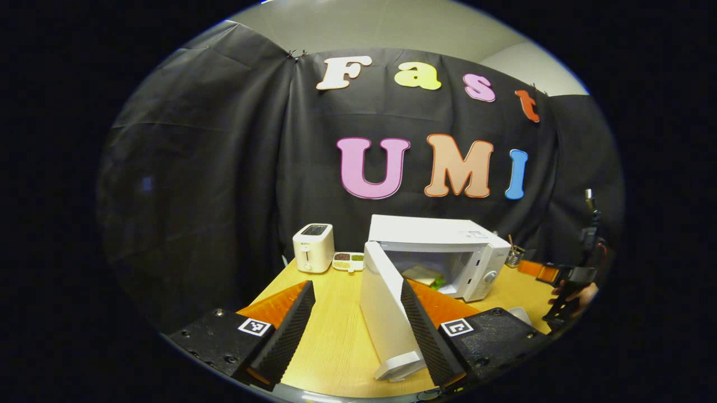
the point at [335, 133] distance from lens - 28.8 in
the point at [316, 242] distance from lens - 21.6 in
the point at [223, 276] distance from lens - 18.6 in
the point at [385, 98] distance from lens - 26.5 in
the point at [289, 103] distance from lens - 27.6 in
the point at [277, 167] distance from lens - 29.5 in
